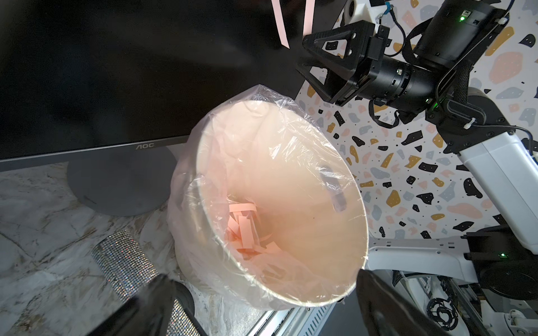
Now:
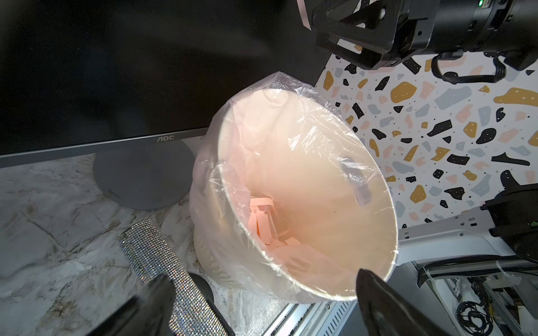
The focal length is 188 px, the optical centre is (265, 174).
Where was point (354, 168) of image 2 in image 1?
[331, 177]
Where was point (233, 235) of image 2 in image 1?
[209, 247]
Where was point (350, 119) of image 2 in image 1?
[332, 126]
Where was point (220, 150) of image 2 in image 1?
[199, 163]
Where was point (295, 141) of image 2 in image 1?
[276, 150]
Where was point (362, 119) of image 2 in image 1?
[343, 126]
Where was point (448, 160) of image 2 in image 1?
[419, 167]
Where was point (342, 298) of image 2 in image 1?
[313, 304]
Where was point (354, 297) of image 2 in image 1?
[327, 302]
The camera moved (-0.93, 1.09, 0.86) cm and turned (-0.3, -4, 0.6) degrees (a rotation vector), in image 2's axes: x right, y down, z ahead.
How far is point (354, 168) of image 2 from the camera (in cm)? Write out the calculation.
Same point in image 1: (331, 177)
Lens distortion: small
With the camera's turn undone = (331, 177) rotated by (0.3, 4, -0.6) degrees = (346, 175)
Disparity in x = 346 − 354 = -8 px, too small to triangulate
Depth ≈ 30.9 cm
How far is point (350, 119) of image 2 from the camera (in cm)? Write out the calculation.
Same point in image 1: (332, 126)
Lens distortion: small
With the camera's turn undone = (332, 126) rotated by (0.3, 4, -0.6) degrees = (347, 123)
Disparity in y = 123 − 119 = 4 px, too small to triangulate
Depth ≈ 72.4 cm
